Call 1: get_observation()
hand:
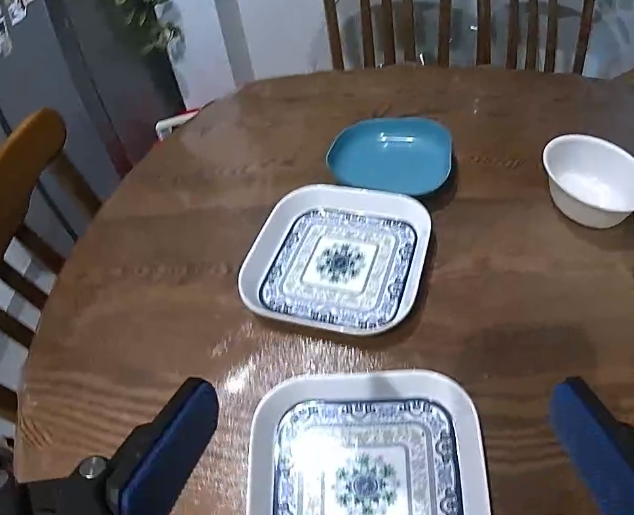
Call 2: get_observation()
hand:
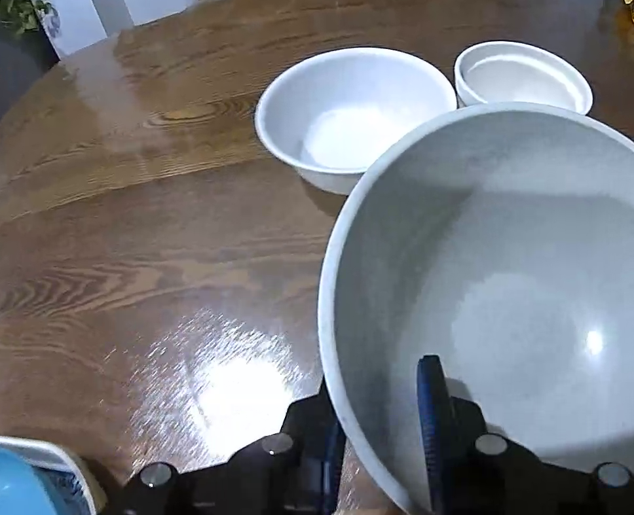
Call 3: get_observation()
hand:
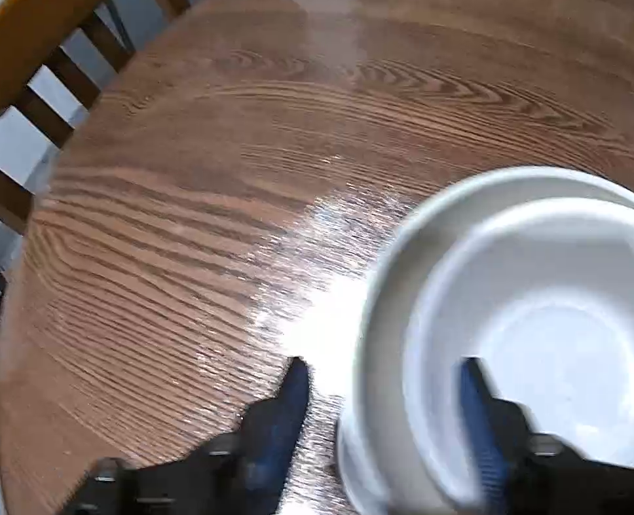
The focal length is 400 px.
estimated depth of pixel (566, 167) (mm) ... 204
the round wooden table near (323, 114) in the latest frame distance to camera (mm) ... 249
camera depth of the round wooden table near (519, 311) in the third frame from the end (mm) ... 286
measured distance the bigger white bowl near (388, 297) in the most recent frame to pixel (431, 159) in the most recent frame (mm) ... 132
